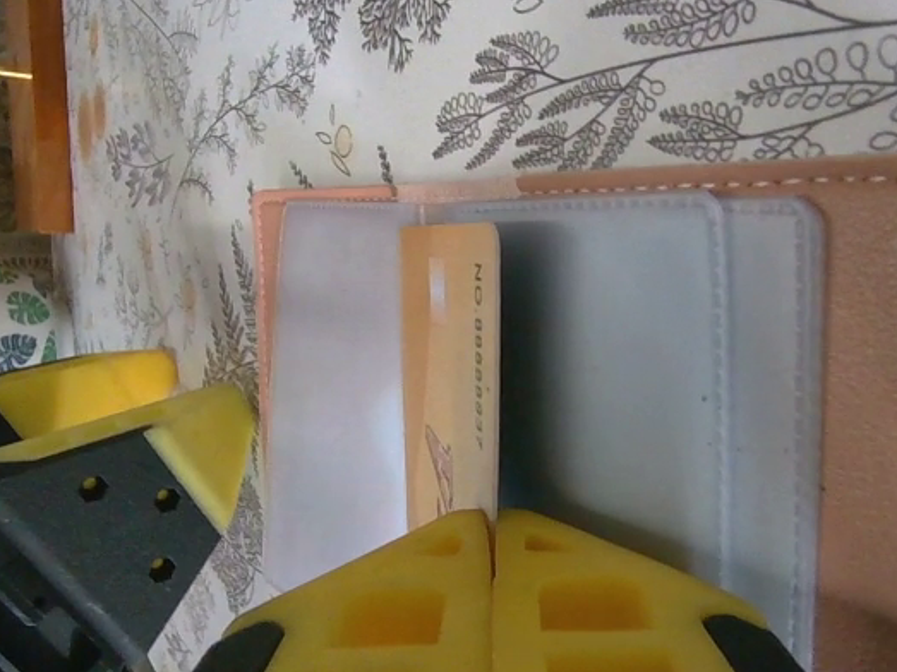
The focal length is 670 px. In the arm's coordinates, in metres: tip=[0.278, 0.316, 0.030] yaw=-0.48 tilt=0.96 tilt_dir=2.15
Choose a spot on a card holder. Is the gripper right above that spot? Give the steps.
Card holder: pixel (890, 444)
Where the gripper would land: (578, 516)
Offset right in the picture ≈ 0.046 m
Offset up in the picture ≈ 0.020 m
Picture right, in the arm's axes = (cos(yaw), sin(yaw)) = (cos(-0.48), sin(-0.48)) = (0.887, -0.462)
Picture up, in the arm's axes = (-sin(yaw), cos(yaw)) = (0.462, 0.887)
Move = offset right · picture right + offset up · picture up = 0.046 · (0.887, -0.462) + 0.020 · (0.462, 0.887) = (0.050, -0.004) m
New position = tip + move = (0.278, 0.316) + (0.050, -0.004) = (0.328, 0.312) m
Length of the move = √(0.050² + (-0.004)²) = 0.050 m
Lined up (within 0.02 m)? 0.050 ≥ 0.02, so no
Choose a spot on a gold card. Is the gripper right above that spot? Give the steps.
Gold card: pixel (451, 378)
Where the gripper would land: (578, 516)
Offset right in the picture ≈ -0.005 m
Offset up in the picture ≈ 0.023 m
Picture right, in the arm's axes = (cos(yaw), sin(yaw)) = (cos(-0.48), sin(-0.48)) = (0.887, -0.462)
Picture up, in the arm's axes = (-sin(yaw), cos(yaw)) = (0.462, 0.887)
Move = offset right · picture right + offset up · picture up = -0.005 · (0.887, -0.462) + 0.023 · (0.462, 0.887) = (0.006, 0.023) m
New position = tip + move = (0.278, 0.316) + (0.006, 0.023) = (0.284, 0.339) m
Length of the move = √(0.006² + 0.023²) = 0.024 m
Lined up (within 0.02 m)? 0.024 ≥ 0.02, so no
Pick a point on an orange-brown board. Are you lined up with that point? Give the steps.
Orange-brown board: pixel (36, 52)
Where the gripper would land: (578, 516)
Offset right in the picture ≈ -0.410 m
Offset up in the picture ≈ 0.177 m
Picture right, in the arm's axes = (cos(yaw), sin(yaw)) = (cos(-0.48), sin(-0.48)) = (0.887, -0.462)
Picture up, in the arm's axes = (-sin(yaw), cos(yaw)) = (0.462, 0.887)
Move = offset right · picture right + offset up · picture up = -0.410 · (0.887, -0.462) + 0.177 · (0.462, 0.887) = (-0.282, 0.346) m
New position = tip + move = (0.278, 0.316) + (-0.282, 0.346) = (-0.004, 0.662) m
Length of the move = √((-0.282)² + 0.346²) = 0.446 m
Lined up (within 0.02 m)? 0.446 ≥ 0.02, so no
